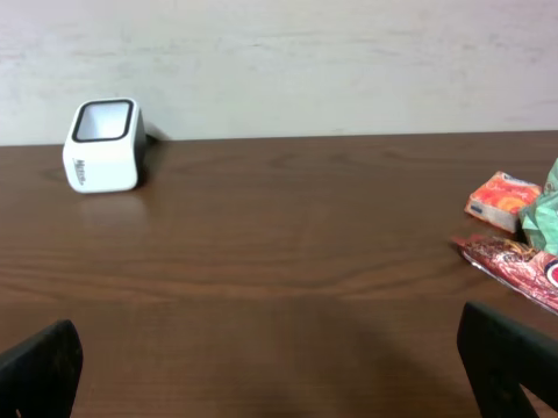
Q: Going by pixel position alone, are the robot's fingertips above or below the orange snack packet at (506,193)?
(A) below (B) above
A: A
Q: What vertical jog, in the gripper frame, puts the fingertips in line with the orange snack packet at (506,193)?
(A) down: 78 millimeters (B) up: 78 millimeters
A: A
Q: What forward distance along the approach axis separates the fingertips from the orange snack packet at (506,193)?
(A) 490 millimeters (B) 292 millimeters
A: B
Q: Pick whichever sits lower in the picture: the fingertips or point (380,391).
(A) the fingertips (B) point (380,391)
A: B
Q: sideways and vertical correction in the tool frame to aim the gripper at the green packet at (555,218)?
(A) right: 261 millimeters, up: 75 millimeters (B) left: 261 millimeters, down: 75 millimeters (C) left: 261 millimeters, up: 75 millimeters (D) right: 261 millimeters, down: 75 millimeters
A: D
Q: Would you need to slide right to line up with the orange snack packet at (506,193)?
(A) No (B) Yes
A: B
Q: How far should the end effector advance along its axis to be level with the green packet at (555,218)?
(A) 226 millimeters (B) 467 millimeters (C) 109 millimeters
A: A
